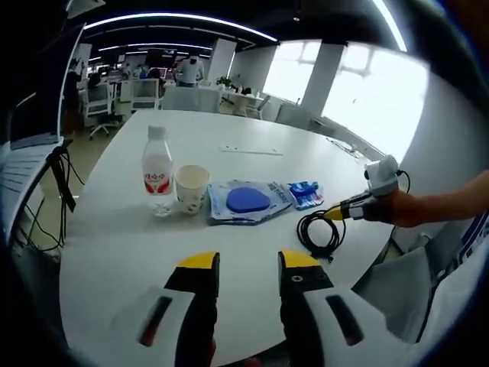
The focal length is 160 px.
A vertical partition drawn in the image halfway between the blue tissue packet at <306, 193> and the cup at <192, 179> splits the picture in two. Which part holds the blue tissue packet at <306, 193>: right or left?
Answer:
right
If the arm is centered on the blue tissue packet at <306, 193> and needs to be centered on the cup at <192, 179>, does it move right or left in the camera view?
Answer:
left
